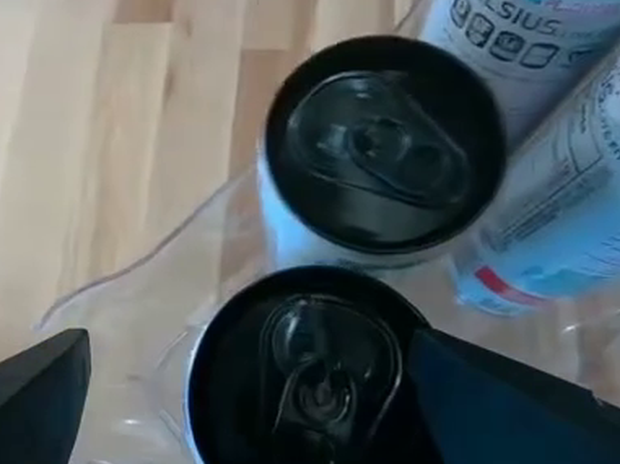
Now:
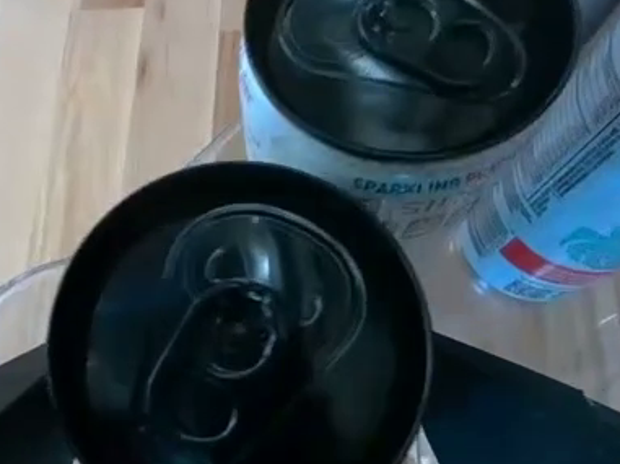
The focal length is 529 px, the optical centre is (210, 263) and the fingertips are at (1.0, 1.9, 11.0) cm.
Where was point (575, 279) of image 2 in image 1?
[533, 302]
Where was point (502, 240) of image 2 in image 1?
[476, 265]
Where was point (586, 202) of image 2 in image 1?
[536, 249]
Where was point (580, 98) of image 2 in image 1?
[535, 166]
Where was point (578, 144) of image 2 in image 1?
[533, 203]
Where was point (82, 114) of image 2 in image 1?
[113, 123]
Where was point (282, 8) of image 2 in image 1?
[294, 115]
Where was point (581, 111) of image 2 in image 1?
[537, 177]
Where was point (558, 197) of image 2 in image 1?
[517, 241]
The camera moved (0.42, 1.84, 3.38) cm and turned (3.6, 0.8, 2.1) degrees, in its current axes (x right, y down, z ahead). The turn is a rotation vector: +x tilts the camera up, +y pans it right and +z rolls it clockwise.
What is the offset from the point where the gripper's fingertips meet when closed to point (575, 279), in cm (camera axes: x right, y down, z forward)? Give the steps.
Match in image 1: (533, 302)
Lens distortion: small
With the camera's turn undone = (533, 302) rotated by (-3.6, -0.8, -2.1) degrees = (527, 323)
Shift in x = 527 − 575 = -48 px
Pixels from centre = 527 − 210 = 317 px
Depth = (focal length × move right − pixels from centre × move ahead) ÷ shift = (529 × 0.42 − 317 × 3.38) ÷ (-48) = (222.18 − 1071.46) ÷ (-48) = -849.28 ÷ (-48) = 17.7 cm
Right of the camera ≈ 12.4 cm
Down from the camera ≈ 0.5 cm
Offset = (right, down, depth) − fingertips = (12.4, 0.5, 17.7) − (1.0, 1.9, 11.0) = (11.4, -1.4, 6.7) cm
Would the fingertips close on that exact spot? no
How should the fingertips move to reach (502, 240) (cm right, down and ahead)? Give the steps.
Match in image 1: (476, 265)
Lens distortion: small
With the camera's turn undone = (476, 265) rotated by (-3.6, -0.8, -2.1) degrees = (468, 289)
Shift in y = 289 − 240 = 49 px
Pixels from centre = 289 − 263 = 26 px
Depth = (focal length × move down − pixels from centre × move ahead) ÷ shift = (529 × 1.84 − 26 × 3.38) ÷ 49 = (973.36 − 87.88) ÷ 49 = 885.48 ÷ 49 = 18.1 cm
Right of the camera = (x − centre x) × depth ÷ focal length = (502 − 210) × 18.1 ÷ 529 = 10.0 cm
Down from the camera = (y − centre y) × depth ÷ focal length = (240 − 263) × 18.1 ÷ 529 = -0.8 cm
Offset = (right, down, depth) − fingertips = (10.0, -0.8, 18.1) − (1.0, 1.9, 11.0) = (9.0, -2.7, 7.1) cm
Would the fingertips close on that exact spot? no
